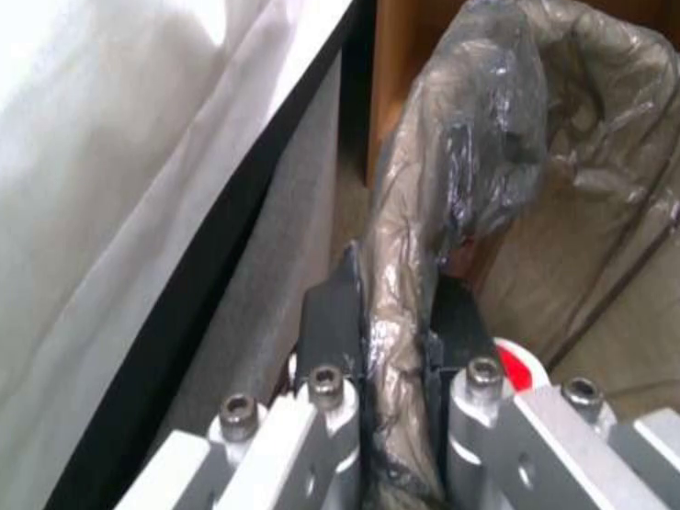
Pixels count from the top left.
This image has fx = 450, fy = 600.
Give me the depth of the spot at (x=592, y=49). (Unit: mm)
About 160 millimetres.
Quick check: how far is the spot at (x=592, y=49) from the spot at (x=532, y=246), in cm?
Around 8.4 centimetres, point to point.
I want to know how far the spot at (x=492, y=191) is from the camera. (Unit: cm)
Close to 13.5 centimetres.
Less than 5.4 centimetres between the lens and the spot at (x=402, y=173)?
Nope
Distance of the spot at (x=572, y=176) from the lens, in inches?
The depth is 7.9 inches.
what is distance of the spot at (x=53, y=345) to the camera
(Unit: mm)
It's about 113 millimetres away.
